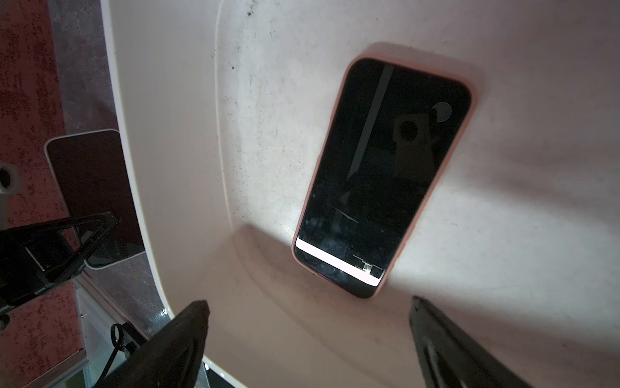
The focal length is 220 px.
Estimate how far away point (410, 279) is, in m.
0.159
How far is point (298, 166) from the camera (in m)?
0.180
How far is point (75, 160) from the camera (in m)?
0.305
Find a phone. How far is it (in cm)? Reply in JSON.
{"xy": [401, 109], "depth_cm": 13.6}
